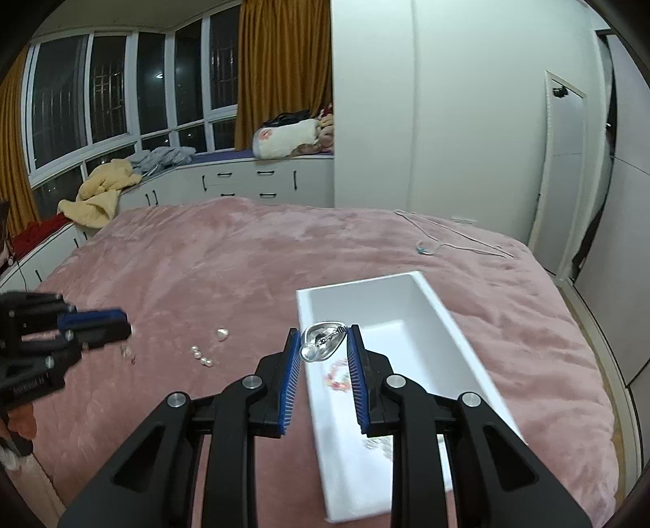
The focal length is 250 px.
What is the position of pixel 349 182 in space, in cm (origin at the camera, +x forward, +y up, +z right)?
(122.1, 44.8, 12.8)

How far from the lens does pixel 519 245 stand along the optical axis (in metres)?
0.58

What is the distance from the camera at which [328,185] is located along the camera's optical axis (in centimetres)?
154.8

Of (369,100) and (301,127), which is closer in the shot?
(369,100)

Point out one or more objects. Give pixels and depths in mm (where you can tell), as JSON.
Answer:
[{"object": "short pearl strand", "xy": [198, 354]}, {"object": "lone silver heart", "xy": [222, 334], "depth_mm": 379}, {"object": "thin chain", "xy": [442, 237]}]

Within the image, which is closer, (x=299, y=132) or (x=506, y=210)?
(x=506, y=210)

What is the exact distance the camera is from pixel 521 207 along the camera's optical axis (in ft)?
3.56

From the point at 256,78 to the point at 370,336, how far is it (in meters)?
2.17

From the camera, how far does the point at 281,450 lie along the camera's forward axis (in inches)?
9.40

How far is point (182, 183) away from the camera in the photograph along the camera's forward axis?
5.844 ft

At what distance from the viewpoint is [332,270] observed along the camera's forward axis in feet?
1.72

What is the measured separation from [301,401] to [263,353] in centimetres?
9.9

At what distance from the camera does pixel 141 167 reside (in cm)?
158.8

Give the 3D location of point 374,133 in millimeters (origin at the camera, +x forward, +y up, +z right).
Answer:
(1054, 653, 240)

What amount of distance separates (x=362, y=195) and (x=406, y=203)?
230mm

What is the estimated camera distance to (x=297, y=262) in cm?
55.0

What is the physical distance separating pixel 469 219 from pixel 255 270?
1.22 metres

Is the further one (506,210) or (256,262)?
(506,210)
